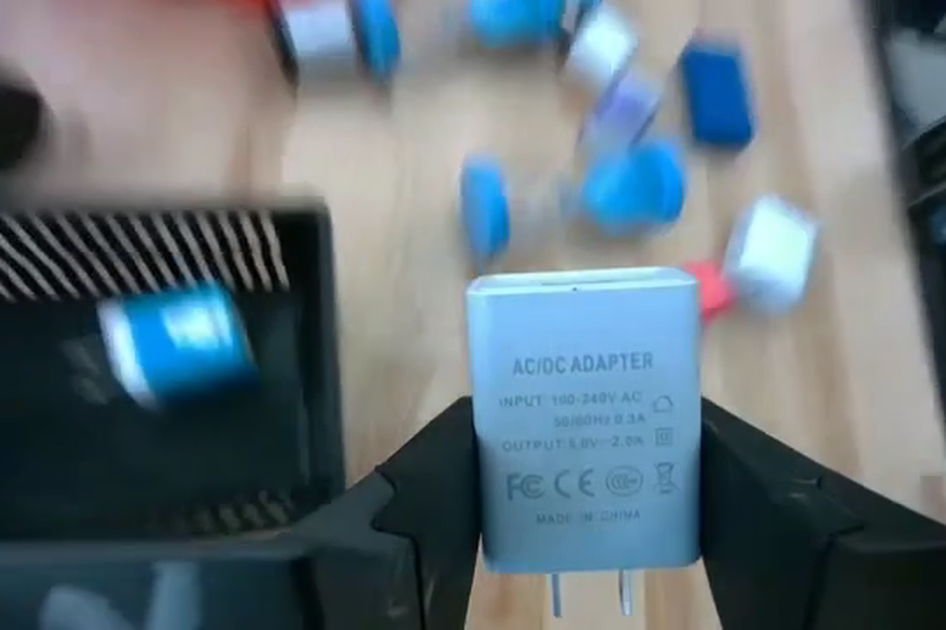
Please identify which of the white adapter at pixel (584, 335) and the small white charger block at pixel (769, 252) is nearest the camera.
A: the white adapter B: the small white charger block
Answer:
A
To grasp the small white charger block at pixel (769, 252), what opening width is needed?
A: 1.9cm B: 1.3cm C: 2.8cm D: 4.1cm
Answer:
D
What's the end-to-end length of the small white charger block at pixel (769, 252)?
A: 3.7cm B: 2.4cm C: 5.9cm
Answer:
C
